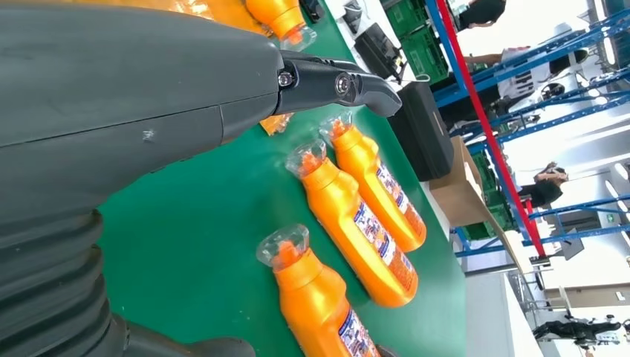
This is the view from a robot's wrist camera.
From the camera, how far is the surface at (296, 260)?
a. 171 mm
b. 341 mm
b.

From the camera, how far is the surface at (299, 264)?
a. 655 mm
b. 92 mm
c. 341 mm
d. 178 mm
c.

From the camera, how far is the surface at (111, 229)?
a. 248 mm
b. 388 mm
a.

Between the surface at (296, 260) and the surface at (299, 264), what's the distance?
6 mm

